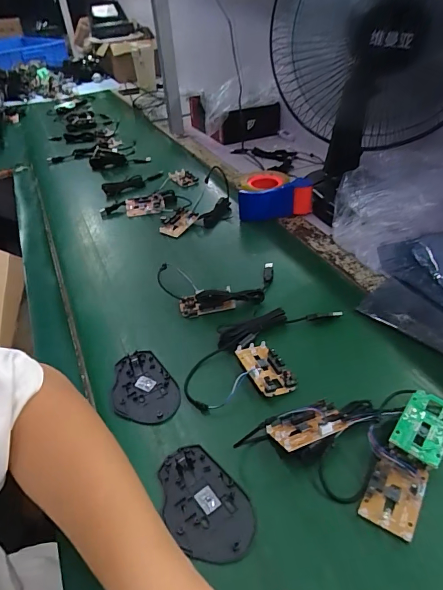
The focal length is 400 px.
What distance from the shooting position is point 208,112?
1.145 meters

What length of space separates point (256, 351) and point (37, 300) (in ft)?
1.213

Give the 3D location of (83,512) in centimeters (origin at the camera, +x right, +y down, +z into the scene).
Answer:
(-9.4, 14.8, 27.0)

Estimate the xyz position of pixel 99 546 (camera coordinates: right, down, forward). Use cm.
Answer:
(-8.0, 16.6, 26.1)

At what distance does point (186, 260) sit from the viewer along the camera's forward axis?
709 millimetres

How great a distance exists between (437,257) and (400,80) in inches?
11.36

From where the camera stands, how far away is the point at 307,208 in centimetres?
79.3

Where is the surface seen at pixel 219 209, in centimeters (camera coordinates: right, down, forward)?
(-0.4, -17.8, 82.9)

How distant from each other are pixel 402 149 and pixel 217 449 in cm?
59.7

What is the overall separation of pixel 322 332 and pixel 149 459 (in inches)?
10.75

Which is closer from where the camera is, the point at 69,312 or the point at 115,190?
the point at 69,312

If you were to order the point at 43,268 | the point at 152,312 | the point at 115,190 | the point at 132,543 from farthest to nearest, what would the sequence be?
the point at 115,190 > the point at 43,268 > the point at 152,312 > the point at 132,543

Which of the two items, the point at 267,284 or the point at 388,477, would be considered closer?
the point at 388,477

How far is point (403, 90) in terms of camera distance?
64.8 centimetres

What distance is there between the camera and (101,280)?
0.660m

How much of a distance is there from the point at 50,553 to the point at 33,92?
2.218m

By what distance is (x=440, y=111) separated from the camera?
63.6 centimetres

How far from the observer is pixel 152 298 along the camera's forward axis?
601 mm

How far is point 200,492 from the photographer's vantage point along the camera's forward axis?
0.371 meters

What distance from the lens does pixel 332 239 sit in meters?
0.726

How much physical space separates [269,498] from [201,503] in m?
0.063

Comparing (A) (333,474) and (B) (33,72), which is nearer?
(A) (333,474)

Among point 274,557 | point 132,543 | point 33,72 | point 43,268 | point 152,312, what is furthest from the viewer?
point 33,72
